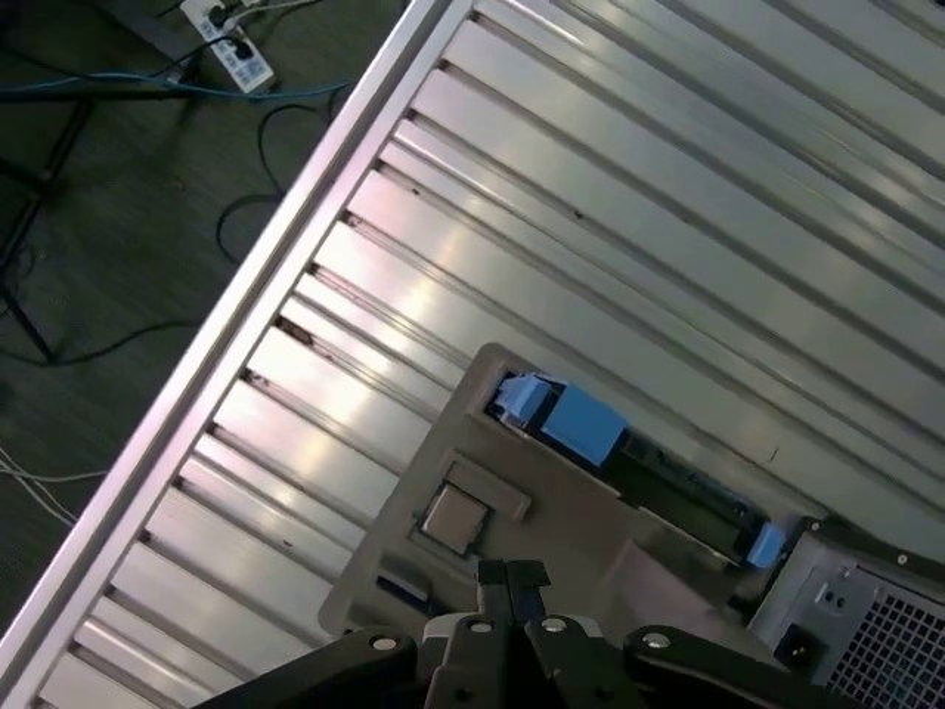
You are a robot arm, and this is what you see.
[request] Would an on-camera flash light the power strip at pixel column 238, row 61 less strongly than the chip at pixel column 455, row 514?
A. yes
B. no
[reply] A.
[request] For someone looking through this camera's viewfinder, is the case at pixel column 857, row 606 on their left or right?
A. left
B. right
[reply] B.
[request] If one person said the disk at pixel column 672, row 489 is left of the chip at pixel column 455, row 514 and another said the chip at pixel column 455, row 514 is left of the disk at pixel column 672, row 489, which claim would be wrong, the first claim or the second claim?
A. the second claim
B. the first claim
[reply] B.
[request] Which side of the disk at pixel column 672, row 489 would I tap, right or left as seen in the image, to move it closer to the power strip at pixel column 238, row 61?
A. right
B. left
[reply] A.
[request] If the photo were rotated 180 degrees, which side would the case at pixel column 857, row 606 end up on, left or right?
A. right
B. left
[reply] B.
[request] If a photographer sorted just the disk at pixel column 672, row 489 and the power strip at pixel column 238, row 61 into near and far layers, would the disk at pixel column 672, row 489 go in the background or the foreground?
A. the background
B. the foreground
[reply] B.
